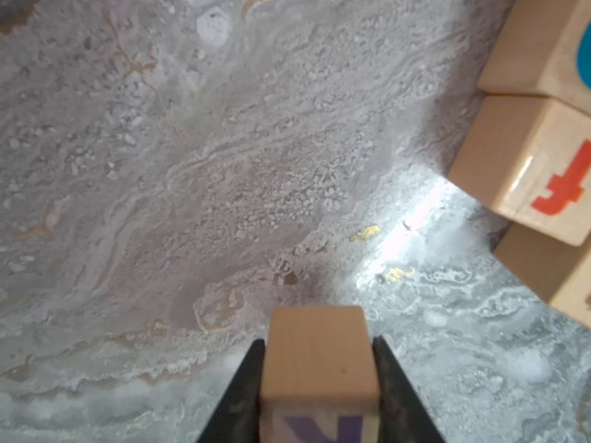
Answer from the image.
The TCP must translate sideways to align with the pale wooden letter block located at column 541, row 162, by 56 mm right.
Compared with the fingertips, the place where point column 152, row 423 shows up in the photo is lower.
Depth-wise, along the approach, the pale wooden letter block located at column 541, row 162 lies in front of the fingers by 9 mm.
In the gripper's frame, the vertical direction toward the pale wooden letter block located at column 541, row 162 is up.
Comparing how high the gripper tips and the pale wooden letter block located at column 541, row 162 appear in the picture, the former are lower.
